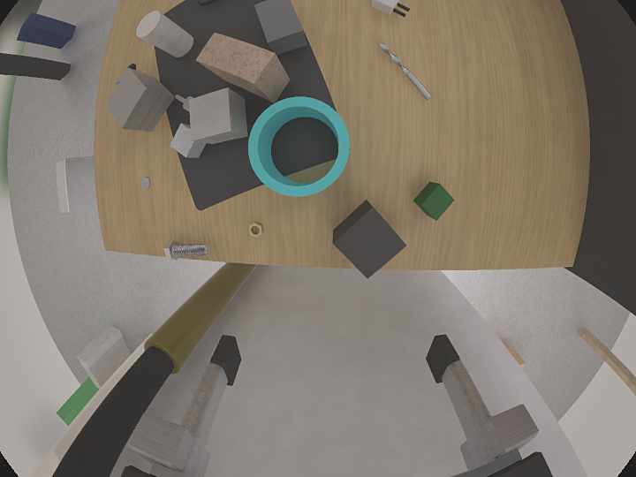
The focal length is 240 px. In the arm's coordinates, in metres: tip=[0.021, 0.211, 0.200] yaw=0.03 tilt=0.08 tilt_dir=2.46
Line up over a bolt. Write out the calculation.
Bolt: at (185, 250)
Spot straight below the gripper: (337, 245)
Error right in the picture ≈ -0.194 m
Error up in the picture ≈ -0.009 m
Picture right, in the arm's axes = (cos(yaw), sin(yaw)) = (cos(0.03), sin(0.03)) = (1.000, 0.030)
Picture up, in the arm's axes = (-sin(yaw), cos(yaw)) = (-0.030, 1.000)
Move = error right × picture right + error up × picture up = -0.194 × (1.000, 0.030) + (-0.009) × (-0.030, 1.000) = (-0.194, -0.015) m
Target = tip + move = (0.021, 0.211) + (-0.194, -0.015) = (-0.173, 0.196) m
Distance to move = √((-0.194)² + (-0.015)²) = 0.195 m
Lined up before moving (within 0.02 m)? 0.195 ≥ 0.02, so no
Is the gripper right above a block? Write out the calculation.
Block: at (367, 239)
Spot straight below the gripper: (337, 245)
Error right in the picture ≈ 0.028 m
Error up in the picture ≈ 0.024 m
Picture right, in the arm's axes = (cos(yaw), sin(yaw)) = (cos(0.03), sin(0.03)) = (1.000, 0.030)
Picture up, in the arm's axes = (-sin(yaw), cos(yaw)) = (-0.030, 1.000)
Move = error right × picture right + error up × picture up = 0.028 × (1.000, 0.030) + 0.024 × (-0.030, 1.000) = (0.027, 0.025) m
Target = tip + move = (0.021, 0.211) + (0.027, 0.025) = (0.048, 0.236) m
Distance to move = √(0.027² + 0.025²) = 0.037 m
Lined up (within 0.02 m)? 0.037 ≥ 0.02, so no
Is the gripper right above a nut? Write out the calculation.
Nut: at (253, 231)
Spot straight below the gripper: (337, 245)
Error right in the picture ≈ -0.101 m
Error up in the picture ≈ 0.015 m
Picture right, in the arm's axes = (cos(yaw), sin(yaw)) = (cos(0.03), sin(0.03)) = (1.000, 0.030)
Picture up, in the arm's axes = (-sin(yaw), cos(yaw)) = (-0.030, 1.000)
Move = error right × picture right + error up × picture up = -0.101 × (1.000, 0.030) + 0.015 × (-0.030, 1.000) = (-0.101, 0.012) m
Target = tip + move = (0.021, 0.211) + (-0.101, 0.012) = (-0.080, 0.223) m
Distance to move = √((-0.101)² + 0.012²) = 0.102 m
Lined up (within 0.02 m)? 0.102 ≥ 0.02, so no
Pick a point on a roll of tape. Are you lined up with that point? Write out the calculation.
Roll of tape: at (268, 133)
Spot straight below the gripper: (337, 245)
Error right in the picture ≈ -0.074 m
Error up in the picture ≈ 0.126 m
Picture right, in the arm's axes = (cos(yaw), sin(yaw)) = (cos(0.03), sin(0.03)) = (1.000, 0.030)
Picture up, in the arm's axes = (-sin(yaw), cos(yaw)) = (-0.030, 1.000)
Move = error right × picture right + error up × picture up = -0.074 × (1.000, 0.030) + 0.126 × (-0.030, 1.000) = (-0.078, 0.124) m
Target = tip + move = (0.021, 0.211) + (-0.078, 0.124) = (-0.057, 0.335) m
Distance to move = √((-0.078)² + 0.124²) = 0.146 m
Lined up (within 0.02 m)? 0.146 ≥ 0.02, so no
